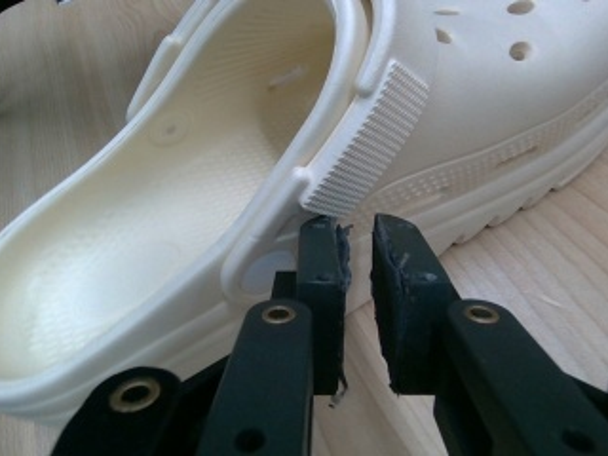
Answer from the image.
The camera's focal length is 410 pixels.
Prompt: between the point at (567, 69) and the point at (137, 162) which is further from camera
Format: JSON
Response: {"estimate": "point at (137, 162)"}

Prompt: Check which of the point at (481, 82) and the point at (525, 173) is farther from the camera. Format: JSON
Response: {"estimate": "point at (525, 173)"}

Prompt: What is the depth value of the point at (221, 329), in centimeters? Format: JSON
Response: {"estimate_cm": 11.4}

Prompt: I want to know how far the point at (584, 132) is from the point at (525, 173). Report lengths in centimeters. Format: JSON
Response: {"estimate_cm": 2.8}

